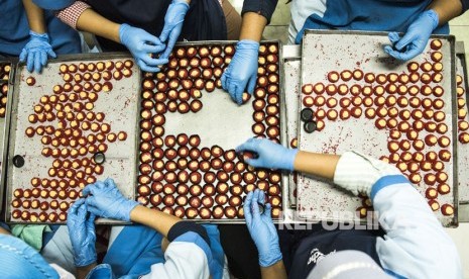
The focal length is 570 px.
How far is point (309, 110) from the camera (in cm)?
162.9
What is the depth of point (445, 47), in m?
1.657
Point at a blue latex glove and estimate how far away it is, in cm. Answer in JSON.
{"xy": [262, 228], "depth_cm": 155.7}
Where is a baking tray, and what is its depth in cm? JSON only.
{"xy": [360, 127], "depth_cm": 162.4}
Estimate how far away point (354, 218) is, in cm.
156.1
